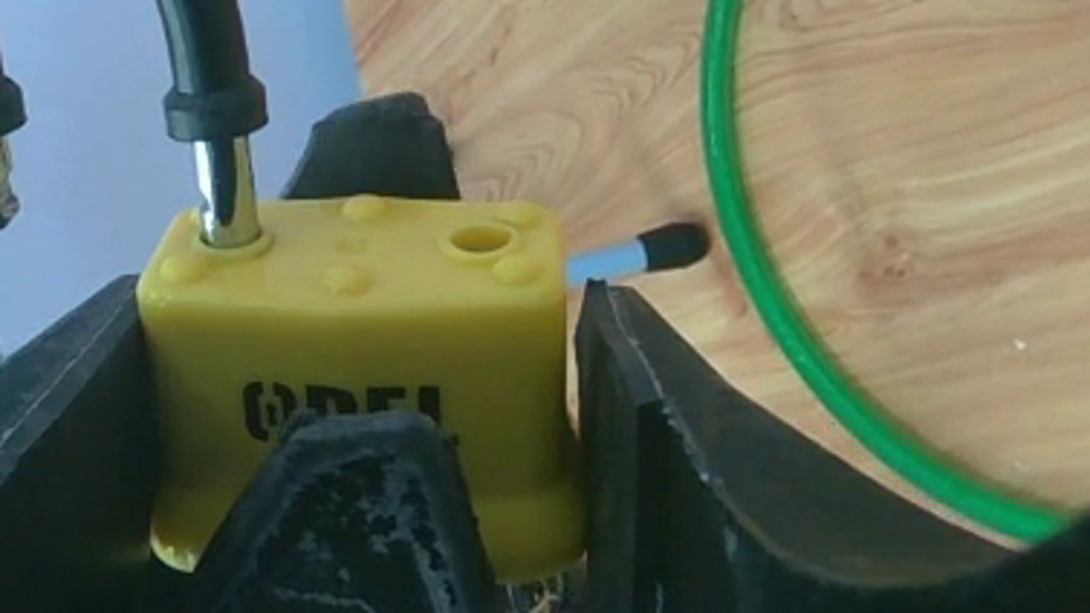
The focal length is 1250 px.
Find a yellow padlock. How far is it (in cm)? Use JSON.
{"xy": [380, 310], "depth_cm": 11.9}
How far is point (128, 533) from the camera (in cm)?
12.8
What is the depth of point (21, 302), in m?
0.773
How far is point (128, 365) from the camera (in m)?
0.122
